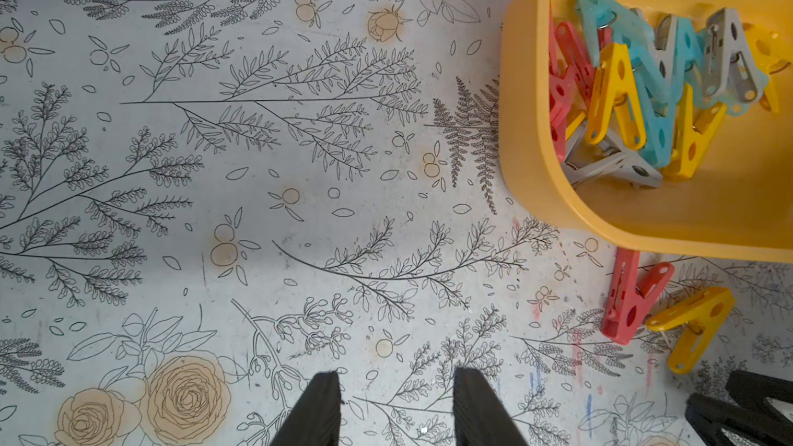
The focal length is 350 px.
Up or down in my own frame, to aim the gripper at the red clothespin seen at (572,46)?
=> Up.
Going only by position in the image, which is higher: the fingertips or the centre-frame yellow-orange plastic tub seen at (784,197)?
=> The centre-frame yellow-orange plastic tub seen at (784,197).
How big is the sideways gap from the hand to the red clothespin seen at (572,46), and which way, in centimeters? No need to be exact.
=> 11 centimeters to the right.
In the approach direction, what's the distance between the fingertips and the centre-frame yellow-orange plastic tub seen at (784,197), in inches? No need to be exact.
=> About 5 inches.
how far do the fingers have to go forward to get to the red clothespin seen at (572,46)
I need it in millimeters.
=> About 158 millimeters.
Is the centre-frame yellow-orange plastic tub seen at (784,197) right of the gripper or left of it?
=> Right.
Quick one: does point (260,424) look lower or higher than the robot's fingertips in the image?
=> Lower.
